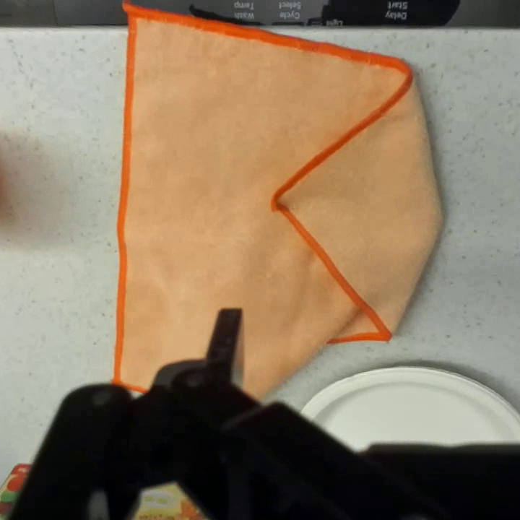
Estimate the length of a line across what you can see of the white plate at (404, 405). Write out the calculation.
True span ~ 14.7 cm
Edge pixels: (302, 409), (512, 407)
Apparent span = sqrt((512 - 302)**2 + (409 - 407)**2) = 210 px
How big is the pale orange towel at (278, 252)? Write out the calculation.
True span ~ 22.9 cm
Edge pixels: (274, 385), (286, 37)
Apparent span = sqrt((286 - 274)**2 + (385 - 37)**2) = 348 px
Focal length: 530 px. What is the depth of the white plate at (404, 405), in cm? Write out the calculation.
Depth = focal length * true span / apparent span = 530 * 14.7 / 210 = 37.1 cm
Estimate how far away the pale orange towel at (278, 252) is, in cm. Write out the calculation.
Depth = focal length * true span / apparent span = 530 * 22.9 / 348 = 34.9 cm
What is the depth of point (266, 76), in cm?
30.1
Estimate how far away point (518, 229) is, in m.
0.324
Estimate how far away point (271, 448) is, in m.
0.088
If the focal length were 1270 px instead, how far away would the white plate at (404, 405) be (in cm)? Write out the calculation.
Depth = focal length * true span / apparent span = 1270 * 14.7 / 210 = 88.9 cm
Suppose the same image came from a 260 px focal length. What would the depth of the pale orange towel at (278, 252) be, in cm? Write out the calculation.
Depth = focal length * true span / apparent span = 260 * 22.9 / 348 = 17.1 cm
